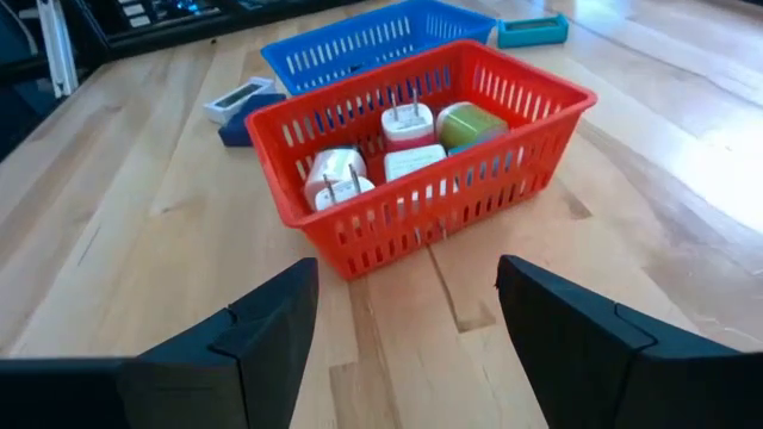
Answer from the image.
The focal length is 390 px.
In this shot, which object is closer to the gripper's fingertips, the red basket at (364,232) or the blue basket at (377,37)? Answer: the red basket
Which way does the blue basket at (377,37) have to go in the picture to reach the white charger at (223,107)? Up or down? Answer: down
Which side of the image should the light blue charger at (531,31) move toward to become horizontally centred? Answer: left
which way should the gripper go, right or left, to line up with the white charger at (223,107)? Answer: left
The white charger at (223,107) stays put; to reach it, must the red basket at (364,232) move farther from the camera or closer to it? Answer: farther
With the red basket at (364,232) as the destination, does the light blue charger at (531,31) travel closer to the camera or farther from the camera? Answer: closer
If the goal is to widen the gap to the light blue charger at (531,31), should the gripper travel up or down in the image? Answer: down
